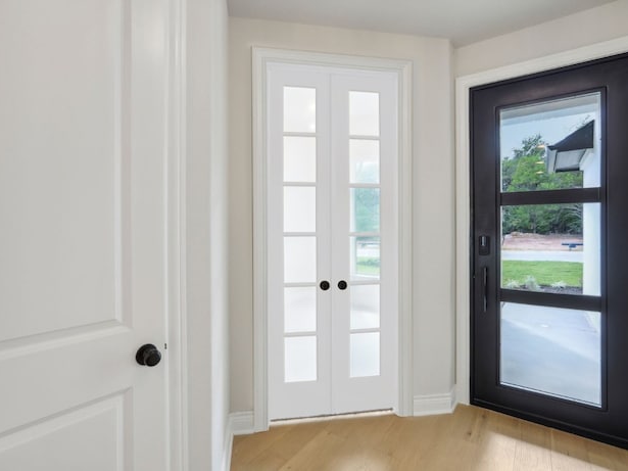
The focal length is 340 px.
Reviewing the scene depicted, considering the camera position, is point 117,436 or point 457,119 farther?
point 457,119

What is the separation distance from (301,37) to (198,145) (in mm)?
1356

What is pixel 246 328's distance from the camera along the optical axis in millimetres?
2123

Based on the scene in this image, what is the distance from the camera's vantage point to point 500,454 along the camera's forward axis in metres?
1.90

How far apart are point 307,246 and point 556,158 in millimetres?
1658

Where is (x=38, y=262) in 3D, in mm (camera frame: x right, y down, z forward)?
(-657, 63, 824)

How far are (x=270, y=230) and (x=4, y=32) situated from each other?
1567 millimetres

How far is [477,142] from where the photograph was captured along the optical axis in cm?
239

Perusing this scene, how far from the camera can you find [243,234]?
83.3 inches

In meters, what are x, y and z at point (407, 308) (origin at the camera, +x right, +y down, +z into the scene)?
(0.63, 0.49, 2.30)

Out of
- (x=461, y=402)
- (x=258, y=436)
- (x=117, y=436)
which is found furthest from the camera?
(x=461, y=402)

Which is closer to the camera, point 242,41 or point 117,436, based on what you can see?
point 117,436

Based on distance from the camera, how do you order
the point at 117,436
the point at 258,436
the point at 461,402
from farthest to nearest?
the point at 461,402 > the point at 258,436 > the point at 117,436

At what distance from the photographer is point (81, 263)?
2.99ft

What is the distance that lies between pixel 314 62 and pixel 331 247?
3.85 feet

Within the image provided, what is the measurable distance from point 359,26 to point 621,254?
205 cm

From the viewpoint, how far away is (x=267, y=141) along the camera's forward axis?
2113 millimetres

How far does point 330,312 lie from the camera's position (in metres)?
2.29

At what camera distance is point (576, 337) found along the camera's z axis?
211 cm

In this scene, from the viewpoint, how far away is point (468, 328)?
243 cm

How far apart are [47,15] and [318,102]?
1.60 metres

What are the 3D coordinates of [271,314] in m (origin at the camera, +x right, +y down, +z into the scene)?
(-0.28, 0.51, 2.22)
